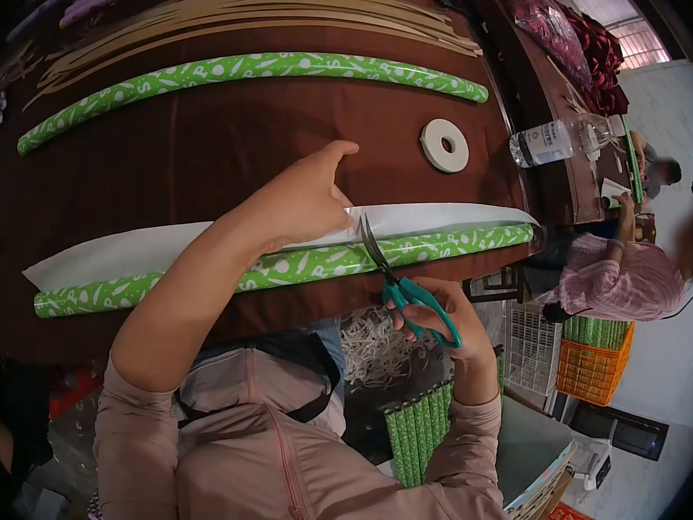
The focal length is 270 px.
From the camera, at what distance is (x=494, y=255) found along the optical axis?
0.361 metres

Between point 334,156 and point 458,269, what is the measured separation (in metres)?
0.230

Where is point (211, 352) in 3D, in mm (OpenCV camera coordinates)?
(-220, 151, 377)

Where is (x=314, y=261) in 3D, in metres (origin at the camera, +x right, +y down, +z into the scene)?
(-0.029, 0.001, 0.242)

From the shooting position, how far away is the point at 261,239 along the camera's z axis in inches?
6.45

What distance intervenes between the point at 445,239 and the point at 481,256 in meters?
0.100

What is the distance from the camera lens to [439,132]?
1.013 feet

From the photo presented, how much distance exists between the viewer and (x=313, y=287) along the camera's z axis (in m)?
0.266

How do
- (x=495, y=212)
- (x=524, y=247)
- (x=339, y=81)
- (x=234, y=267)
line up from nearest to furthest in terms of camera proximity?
(x=234, y=267) < (x=339, y=81) < (x=495, y=212) < (x=524, y=247)

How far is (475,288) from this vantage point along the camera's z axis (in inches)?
54.45

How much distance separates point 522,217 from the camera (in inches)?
12.96

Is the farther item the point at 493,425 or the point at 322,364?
the point at 322,364

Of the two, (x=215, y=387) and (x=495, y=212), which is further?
(x=495, y=212)

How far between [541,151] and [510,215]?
0.439ft

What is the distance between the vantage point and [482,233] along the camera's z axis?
0.313 m

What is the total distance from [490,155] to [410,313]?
29.8 centimetres

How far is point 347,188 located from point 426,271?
140mm

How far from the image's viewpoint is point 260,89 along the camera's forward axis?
238 millimetres

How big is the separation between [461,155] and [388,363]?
1.049 meters

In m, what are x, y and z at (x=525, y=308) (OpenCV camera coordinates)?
(1.090, 0.291, 1.328)

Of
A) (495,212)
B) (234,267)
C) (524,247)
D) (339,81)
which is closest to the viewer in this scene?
(234,267)

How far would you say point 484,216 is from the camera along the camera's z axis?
31.5 cm

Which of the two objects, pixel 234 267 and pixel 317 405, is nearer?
pixel 234 267
